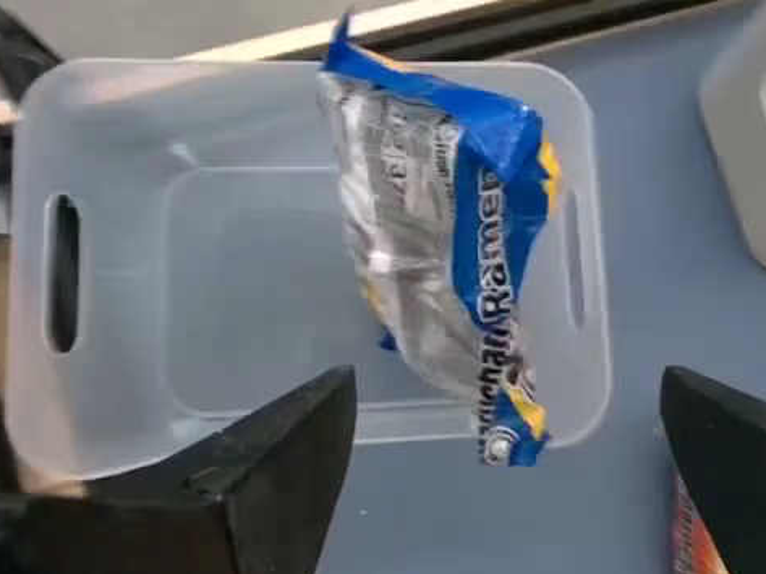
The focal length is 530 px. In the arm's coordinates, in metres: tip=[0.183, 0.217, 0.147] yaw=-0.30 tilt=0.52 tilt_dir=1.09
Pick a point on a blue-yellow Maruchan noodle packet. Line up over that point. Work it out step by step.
Blue-yellow Maruchan noodle packet: at (449, 169)
Spot straight below the gripper: (486, 387)
Error right in the picture: about -0.013 m
Error up in the picture: about 0.051 m
Picture right, in the arm's axes = (cos(yaw), sin(yaw)) = (cos(-0.30), sin(-0.30)) = (0.955, -0.296)
Picture up, in the arm's axes = (-sin(yaw), cos(yaw)) = (0.296, 0.955)
Move = error right * picture right + error up * picture up = -0.013 * (0.955, -0.296) + 0.051 * (0.296, 0.955) = (0.003, 0.053) m
Goal = tip + move = (0.183, 0.217) + (0.003, 0.053) = (0.186, 0.270) m
Length of the move = sqrt(0.003^2 + 0.053^2) = 0.053 m
Lined up already (within 0.02 m)? 0.053 >= 0.02, so no
